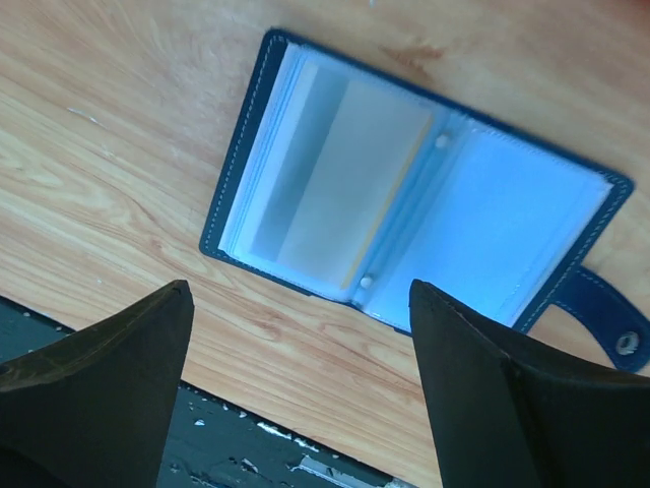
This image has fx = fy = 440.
Q1. Depth estimate for the point at <465, 298>, please. [centimeters] Round it. Spell it out.
A1. Twenty centimetres.

Q2. Can you tell me whether the point at <340, 194> or the point at <151, 434> is closer to the camera?
A2. The point at <151, 434>.

Q3. Which sits closer to the camera, the point at <590, 346> or the point at <278, 40>, in this frame?
A3. The point at <278, 40>.

Q4. How far is the point at <598, 23> located from the point at <590, 346>? [centimeters] Round it. Spell it out.
A4. Fourteen centimetres.

Q5. Next, the distance between the point at <194, 110> and the point at <278, 40>. [centimeters] Round it. Spell it out.
A5. Five centimetres.

Q6. what's the real distance the point at <151, 434> to the point at <340, 194>
[centimeters] Round it. Spell it out.
A6. Eleven centimetres.

Q7. Check: the point at <598, 23> nearer than 31 centimetres to camera?
A7. Yes.

Q8. What's the distance from my viewpoint to the point at <194, 110>? [centimeters] Round it. Spell it out.
A8. Eighteen centimetres.

